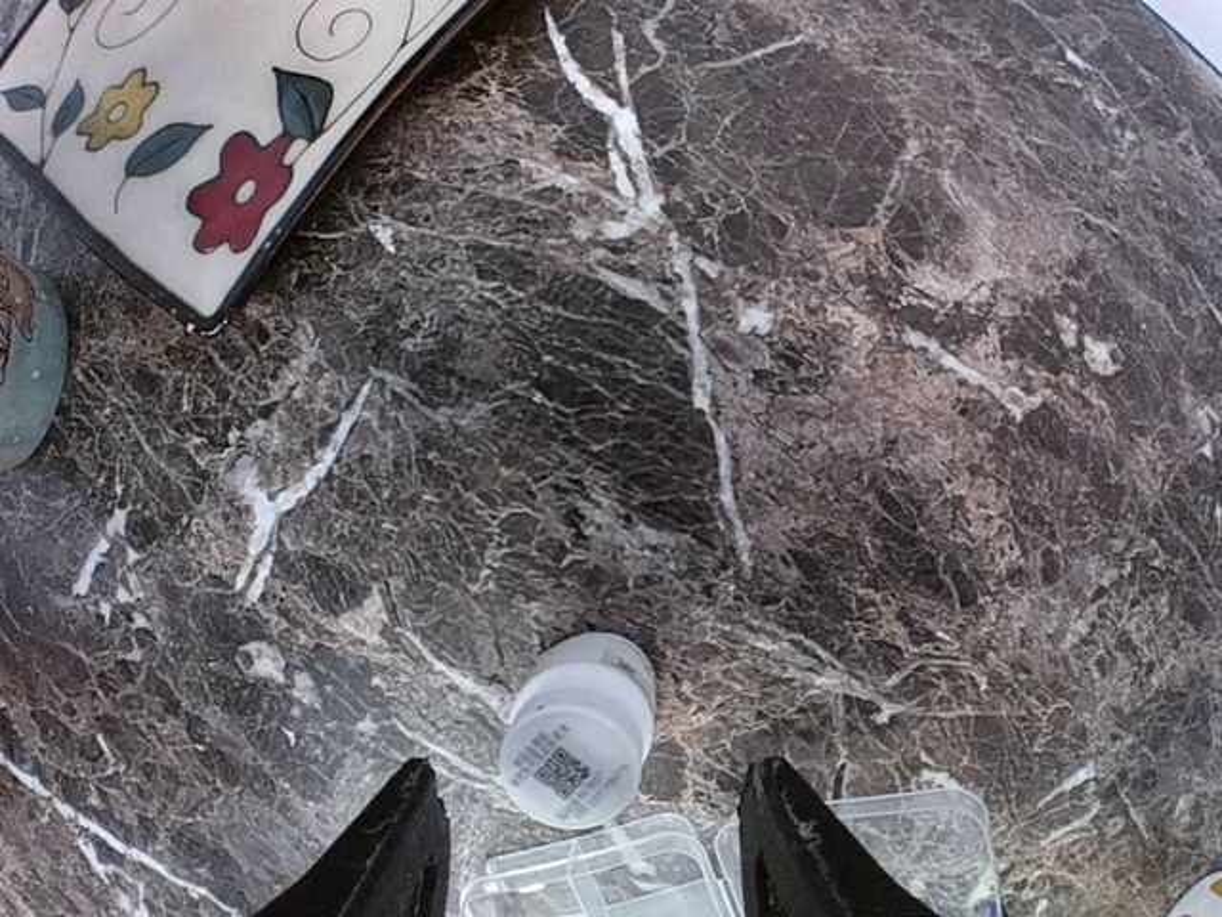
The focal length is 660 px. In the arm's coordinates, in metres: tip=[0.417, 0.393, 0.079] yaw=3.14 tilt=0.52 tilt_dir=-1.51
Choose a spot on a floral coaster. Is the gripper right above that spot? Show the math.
Floral coaster: at (180, 125)
Going straight down, the gripper lands at: (598, 764)
Offset right in the image ~ -0.132 m
Offset up in the image ~ 0.163 m
Image right, in the arm's axes = (cos(yaw), sin(yaw)) = (cos(3.14), sin(3.14)) = (-1.000, 0.002)
Image up, in the arm's axes = (-sin(yaw), cos(yaw)) = (-0.002, -1.000)
Move = offset right * image right + offset up * image up = -0.132 * (-1.000, 0.002) + 0.163 * (-0.002, -1.000) = (0.132, -0.163) m
Target = tip + move = (0.417, 0.393) + (0.132, -0.163) = (0.549, 0.230) m
Distance to move = sqrt(0.132**2 + (-0.163)**2) = 0.210 m
Lined up (within 0.02 m)? 0.210 >= 0.02, so no
